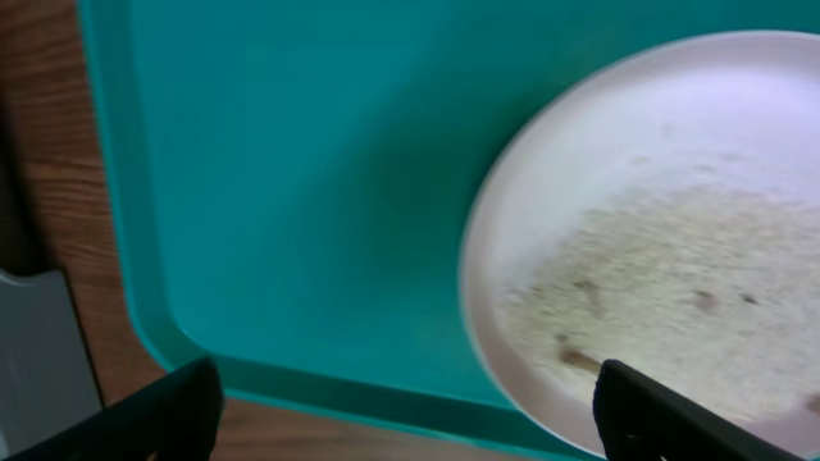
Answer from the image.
> how much distance between gripper fingers and the teal tray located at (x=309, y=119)
A. 2 cm
B. 7 cm
C. 4 cm
D. 14 cm
D.
> how much distance between gripper fingers and the white plate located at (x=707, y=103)
A. 11 cm
B. 8 cm
C. 16 cm
D. 23 cm
C.
